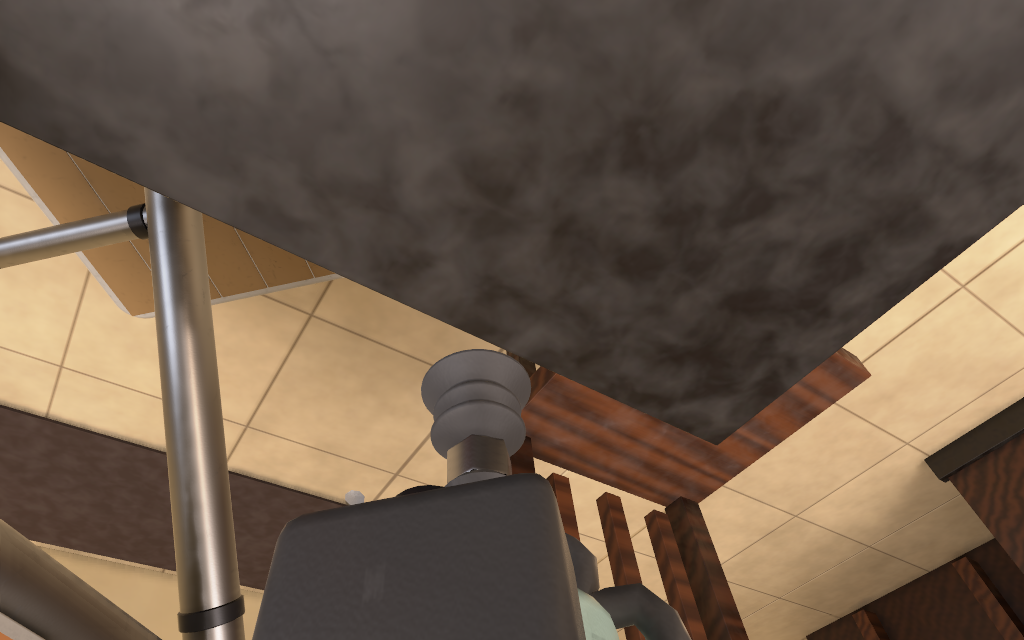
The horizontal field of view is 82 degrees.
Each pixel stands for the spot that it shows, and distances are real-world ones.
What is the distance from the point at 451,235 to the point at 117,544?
204.8 centimetres

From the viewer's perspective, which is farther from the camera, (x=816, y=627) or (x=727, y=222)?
(x=816, y=627)

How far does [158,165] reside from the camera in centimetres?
37.3

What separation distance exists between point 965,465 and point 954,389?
299mm

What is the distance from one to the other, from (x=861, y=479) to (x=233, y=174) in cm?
221.0

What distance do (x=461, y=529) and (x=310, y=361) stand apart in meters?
1.510

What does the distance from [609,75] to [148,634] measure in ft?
1.717

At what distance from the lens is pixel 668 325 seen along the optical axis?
1.608 ft

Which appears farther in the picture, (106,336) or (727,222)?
(106,336)

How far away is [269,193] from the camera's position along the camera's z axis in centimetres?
39.1

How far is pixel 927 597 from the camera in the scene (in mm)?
2433

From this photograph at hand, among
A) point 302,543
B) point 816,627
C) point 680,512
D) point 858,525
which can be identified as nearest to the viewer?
point 302,543

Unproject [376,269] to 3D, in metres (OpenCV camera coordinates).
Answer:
(-0.100, -0.037, 0.434)

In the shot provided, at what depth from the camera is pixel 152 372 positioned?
146.6cm

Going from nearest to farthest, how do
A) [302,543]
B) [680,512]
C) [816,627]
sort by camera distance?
[302,543] < [680,512] < [816,627]

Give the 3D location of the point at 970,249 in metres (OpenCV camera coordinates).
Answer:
(1.106, -0.170, 1.423)

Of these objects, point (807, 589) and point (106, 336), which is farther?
point (807, 589)

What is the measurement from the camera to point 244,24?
32.7 cm

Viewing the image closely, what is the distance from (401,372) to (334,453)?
0.382 m

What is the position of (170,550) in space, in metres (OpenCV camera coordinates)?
(-1.112, 0.750, 1.921)

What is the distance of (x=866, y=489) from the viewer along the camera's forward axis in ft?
6.695

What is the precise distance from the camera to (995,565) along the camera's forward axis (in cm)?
228.8

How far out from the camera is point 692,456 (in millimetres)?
1111
